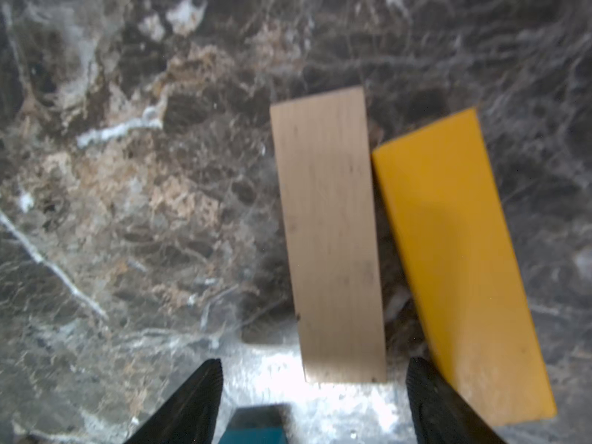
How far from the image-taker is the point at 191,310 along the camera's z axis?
0.369 ft

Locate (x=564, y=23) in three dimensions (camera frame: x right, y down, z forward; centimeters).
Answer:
(8.2, -5.6, 7.2)

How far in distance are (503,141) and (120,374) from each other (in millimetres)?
186

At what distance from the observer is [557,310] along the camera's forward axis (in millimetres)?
80

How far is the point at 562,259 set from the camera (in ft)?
0.256

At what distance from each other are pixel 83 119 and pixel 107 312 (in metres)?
0.081

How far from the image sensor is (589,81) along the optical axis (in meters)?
0.072

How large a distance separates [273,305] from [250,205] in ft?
0.130

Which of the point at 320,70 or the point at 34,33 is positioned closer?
the point at 320,70

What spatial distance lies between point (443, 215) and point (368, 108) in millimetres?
43

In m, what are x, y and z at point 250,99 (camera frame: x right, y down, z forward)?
(-0.017, -0.043, 0.097)

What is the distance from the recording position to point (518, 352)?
69mm

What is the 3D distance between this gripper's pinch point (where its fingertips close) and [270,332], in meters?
0.023

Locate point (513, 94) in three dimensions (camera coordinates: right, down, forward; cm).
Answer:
(7.0, -3.8, 7.7)

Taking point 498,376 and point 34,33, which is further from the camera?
point 34,33

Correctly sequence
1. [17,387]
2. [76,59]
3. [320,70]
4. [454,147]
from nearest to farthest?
[454,147]
[320,70]
[76,59]
[17,387]

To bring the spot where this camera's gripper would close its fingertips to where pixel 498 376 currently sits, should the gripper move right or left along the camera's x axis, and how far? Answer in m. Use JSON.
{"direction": "right", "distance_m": 0.055}

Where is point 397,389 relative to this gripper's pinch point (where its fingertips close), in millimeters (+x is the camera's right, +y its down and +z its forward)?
(34, 10, 2)

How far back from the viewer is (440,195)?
71 mm

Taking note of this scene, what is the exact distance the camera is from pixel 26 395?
141mm

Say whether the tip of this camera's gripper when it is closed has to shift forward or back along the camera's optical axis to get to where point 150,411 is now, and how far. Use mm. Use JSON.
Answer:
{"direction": "forward", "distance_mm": 30}

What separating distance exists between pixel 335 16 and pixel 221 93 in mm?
48

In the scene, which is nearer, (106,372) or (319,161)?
(319,161)

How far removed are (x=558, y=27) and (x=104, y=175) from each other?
172mm

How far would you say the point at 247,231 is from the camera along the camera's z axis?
102 millimetres

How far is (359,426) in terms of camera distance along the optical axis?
0.101 metres

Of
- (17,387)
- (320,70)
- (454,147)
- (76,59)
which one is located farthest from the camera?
(17,387)
